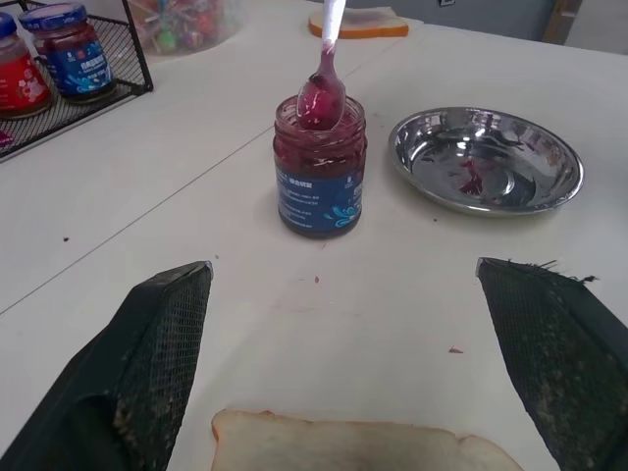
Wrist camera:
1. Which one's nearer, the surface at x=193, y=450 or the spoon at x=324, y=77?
The surface at x=193, y=450.
